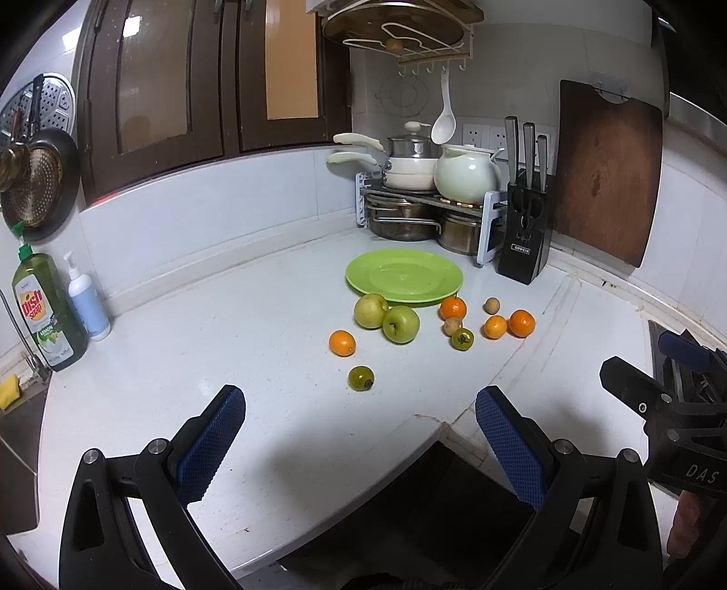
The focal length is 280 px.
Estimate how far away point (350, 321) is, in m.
0.424
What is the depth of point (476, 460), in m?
0.238
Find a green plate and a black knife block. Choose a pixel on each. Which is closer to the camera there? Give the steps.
Green plate: pixel (402, 275), depth ≈ 53.8 cm
Black knife block: pixel (531, 208), depth ≈ 42.8 cm
Compare the depths: 42.8 < 53.8
Closer to the camera: black knife block
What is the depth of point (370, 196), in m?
0.697
